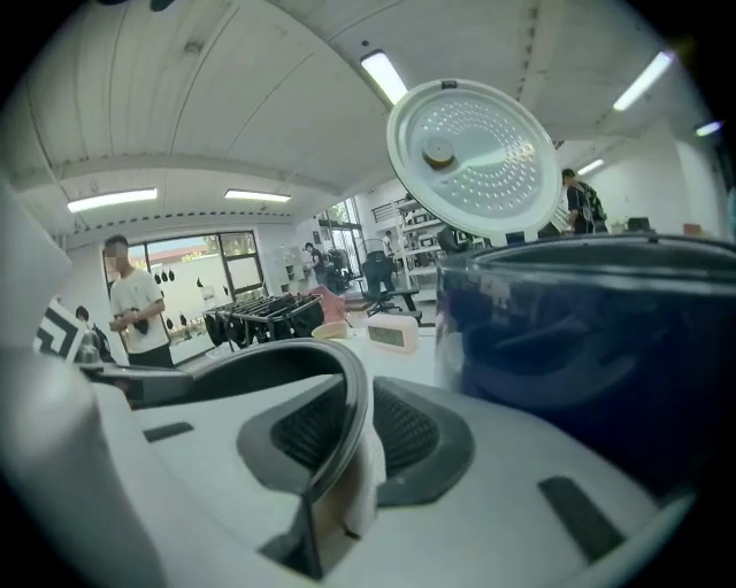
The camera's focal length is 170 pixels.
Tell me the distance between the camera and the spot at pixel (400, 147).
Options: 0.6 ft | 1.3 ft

0.6 ft

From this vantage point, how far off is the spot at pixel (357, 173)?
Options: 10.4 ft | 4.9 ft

10.4 ft

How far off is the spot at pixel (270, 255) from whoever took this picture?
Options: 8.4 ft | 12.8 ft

12.8 ft

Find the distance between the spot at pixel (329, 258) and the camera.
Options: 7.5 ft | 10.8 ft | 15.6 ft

15.6 ft

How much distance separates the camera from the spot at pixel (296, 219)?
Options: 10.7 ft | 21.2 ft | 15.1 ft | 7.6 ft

15.1 ft

